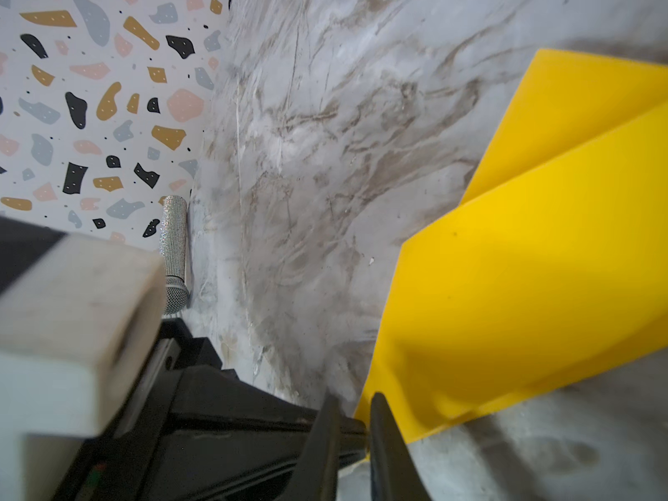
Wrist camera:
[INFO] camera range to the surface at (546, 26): 8.7cm.
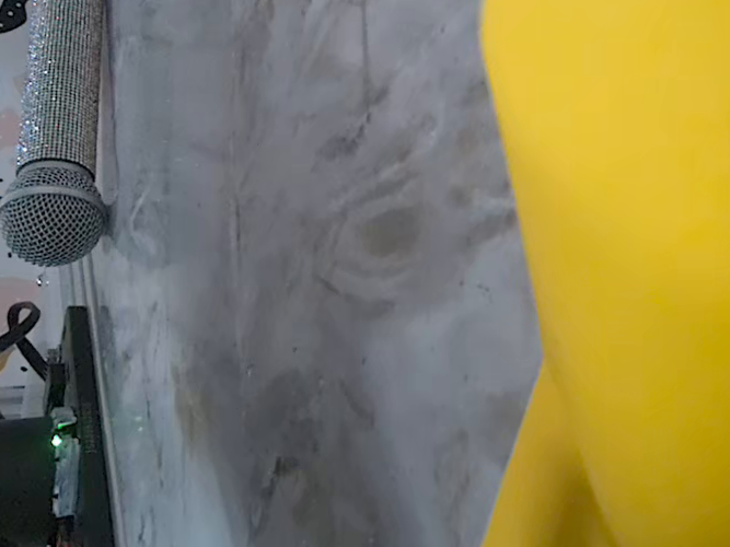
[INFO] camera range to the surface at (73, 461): 41.6cm.
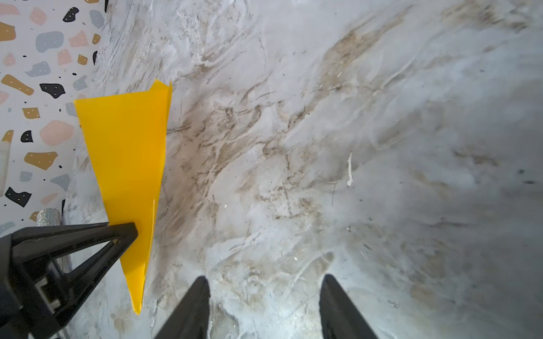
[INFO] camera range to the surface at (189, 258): 23.0cm.
